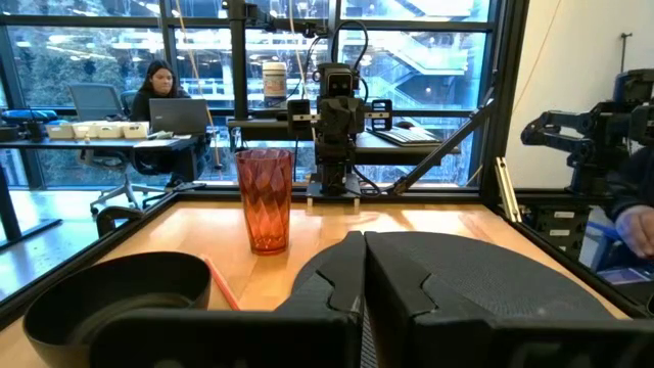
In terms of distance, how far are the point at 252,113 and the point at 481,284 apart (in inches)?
39.60

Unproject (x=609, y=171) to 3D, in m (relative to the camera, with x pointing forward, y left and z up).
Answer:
(0.733, -0.627, 0.036)

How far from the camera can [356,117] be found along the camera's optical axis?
21.91 inches

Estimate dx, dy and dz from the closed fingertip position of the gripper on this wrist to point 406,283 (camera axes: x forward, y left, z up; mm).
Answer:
(-42, -6, -1)

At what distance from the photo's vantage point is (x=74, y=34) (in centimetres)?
299.7

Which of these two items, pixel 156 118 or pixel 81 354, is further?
pixel 156 118

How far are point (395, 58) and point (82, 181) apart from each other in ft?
10.798

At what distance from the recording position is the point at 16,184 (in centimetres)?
313.6

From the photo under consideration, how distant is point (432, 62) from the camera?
3.267 meters

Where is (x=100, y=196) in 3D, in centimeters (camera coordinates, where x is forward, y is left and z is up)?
(289.4, 202.8, -8.4)

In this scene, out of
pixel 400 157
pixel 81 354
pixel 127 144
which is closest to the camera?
pixel 81 354

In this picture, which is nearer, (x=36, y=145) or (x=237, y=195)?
(x=237, y=195)

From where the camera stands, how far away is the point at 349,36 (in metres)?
3.138

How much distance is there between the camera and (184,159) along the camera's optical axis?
2.230m

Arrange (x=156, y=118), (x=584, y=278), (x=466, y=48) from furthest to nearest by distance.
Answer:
(x=466, y=48)
(x=156, y=118)
(x=584, y=278)

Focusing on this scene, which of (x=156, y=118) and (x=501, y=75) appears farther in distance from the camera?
(x=156, y=118)

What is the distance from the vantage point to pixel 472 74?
129.08 inches

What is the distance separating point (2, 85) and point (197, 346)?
436.4cm

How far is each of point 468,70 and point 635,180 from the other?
2.903 meters

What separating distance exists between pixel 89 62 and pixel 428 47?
10.621ft

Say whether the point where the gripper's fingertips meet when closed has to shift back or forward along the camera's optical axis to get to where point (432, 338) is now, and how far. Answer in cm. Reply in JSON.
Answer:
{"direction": "back", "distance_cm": 6.1}

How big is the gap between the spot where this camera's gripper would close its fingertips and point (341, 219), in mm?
586

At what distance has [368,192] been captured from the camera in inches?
31.29

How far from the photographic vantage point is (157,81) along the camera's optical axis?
235.4 cm

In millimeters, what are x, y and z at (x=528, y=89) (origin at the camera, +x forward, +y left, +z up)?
(3072, -1864, 917)

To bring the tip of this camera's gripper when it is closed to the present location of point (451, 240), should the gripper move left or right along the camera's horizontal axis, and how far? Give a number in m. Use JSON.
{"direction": "right", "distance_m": 0.202}

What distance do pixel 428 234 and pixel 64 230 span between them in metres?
2.928
